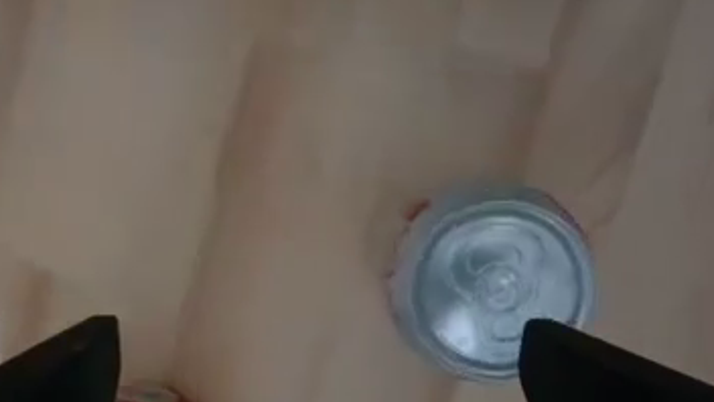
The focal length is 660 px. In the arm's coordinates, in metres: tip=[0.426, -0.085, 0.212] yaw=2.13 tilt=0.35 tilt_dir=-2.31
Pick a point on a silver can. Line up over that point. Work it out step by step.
Silver can: at (493, 271)
Where the gripper would land: (330, 272)
Offset right in the picture ≈ 0.048 m
Offset up in the picture ≈ 0.007 m
Picture right, in the arm's axes = (cos(yaw), sin(yaw)) = (cos(2.13), sin(2.13)) = (-0.531, 0.848)
Picture up, in the arm's axes = (-sin(yaw), cos(yaw)) = (-0.848, -0.531)
Move = offset right × picture right + offset up × picture up = 0.048 × (-0.531, 0.848) + 0.007 × (-0.848, -0.531) = (-0.031, 0.037) m
Target = tip + move = (0.426, -0.085) + (-0.031, 0.037) = (0.395, -0.048) m
Distance to move = √((-0.031)² + 0.037²) = 0.048 m
Lined up before the move (within 0.02 m)? 0.048 ≥ 0.02, so no
